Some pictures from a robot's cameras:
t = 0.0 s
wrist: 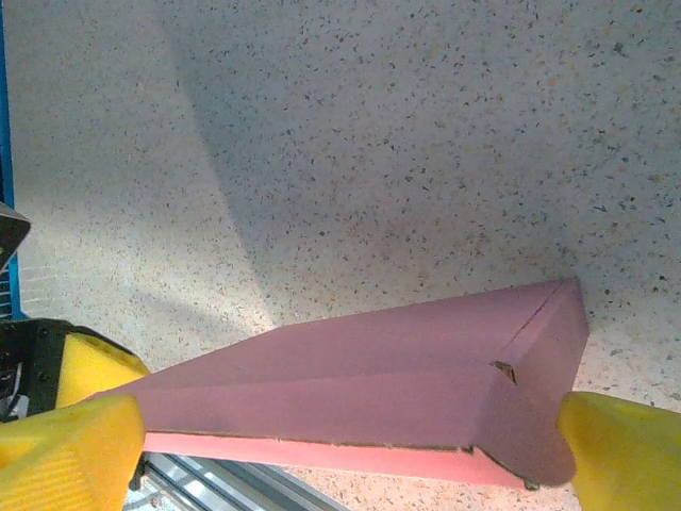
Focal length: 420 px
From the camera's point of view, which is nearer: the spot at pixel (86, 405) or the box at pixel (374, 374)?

Should be the spot at pixel (86, 405).

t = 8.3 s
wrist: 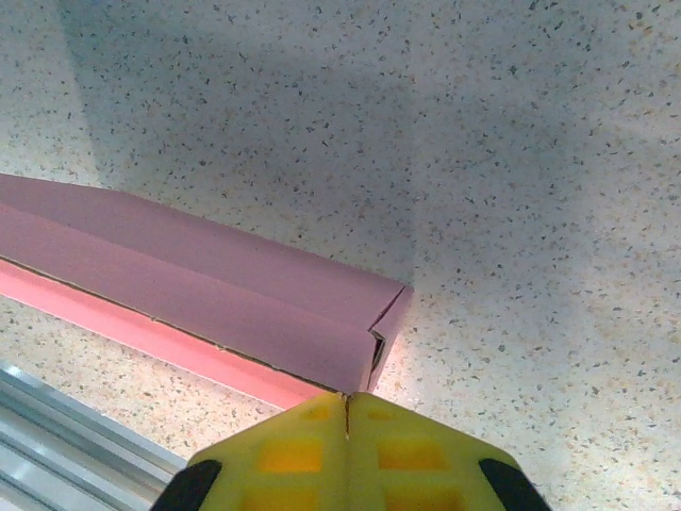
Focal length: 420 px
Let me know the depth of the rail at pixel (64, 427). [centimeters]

Somewhere near 30.0 cm.

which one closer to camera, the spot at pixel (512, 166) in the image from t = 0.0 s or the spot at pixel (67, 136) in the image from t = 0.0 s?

That would be the spot at pixel (512, 166) in the image from t = 0.0 s.

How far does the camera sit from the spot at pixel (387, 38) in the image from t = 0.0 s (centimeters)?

It's about 23.7 cm away.

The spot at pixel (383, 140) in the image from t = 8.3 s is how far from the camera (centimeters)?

It's 22.8 cm away.

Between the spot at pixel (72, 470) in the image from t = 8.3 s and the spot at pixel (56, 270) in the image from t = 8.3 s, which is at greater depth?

I think the spot at pixel (72, 470) in the image from t = 8.3 s.

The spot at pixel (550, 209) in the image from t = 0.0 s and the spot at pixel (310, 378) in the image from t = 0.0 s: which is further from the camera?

It would be the spot at pixel (550, 209) in the image from t = 0.0 s.

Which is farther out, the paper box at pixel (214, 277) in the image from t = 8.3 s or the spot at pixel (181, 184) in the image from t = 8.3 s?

The spot at pixel (181, 184) in the image from t = 8.3 s is further.

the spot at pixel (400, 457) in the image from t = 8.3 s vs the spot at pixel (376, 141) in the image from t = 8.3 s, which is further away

The spot at pixel (376, 141) in the image from t = 8.3 s is the more distant one.

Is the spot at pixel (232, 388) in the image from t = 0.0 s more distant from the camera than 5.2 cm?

Yep

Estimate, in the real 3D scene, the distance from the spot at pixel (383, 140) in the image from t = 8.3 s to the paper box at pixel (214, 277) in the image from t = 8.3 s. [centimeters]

Roughly 13.4 cm.

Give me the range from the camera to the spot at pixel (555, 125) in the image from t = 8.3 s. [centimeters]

20.8 cm from the camera.

